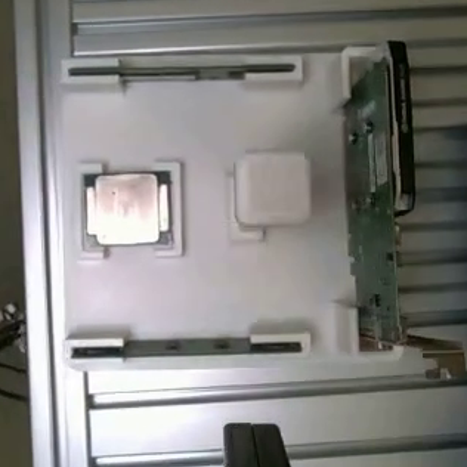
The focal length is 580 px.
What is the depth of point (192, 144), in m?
0.363
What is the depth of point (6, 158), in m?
1.235
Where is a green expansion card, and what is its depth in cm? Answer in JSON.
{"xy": [379, 120], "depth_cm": 30.5}
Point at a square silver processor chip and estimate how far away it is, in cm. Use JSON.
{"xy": [126, 204], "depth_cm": 34.8}
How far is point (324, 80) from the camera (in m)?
0.367
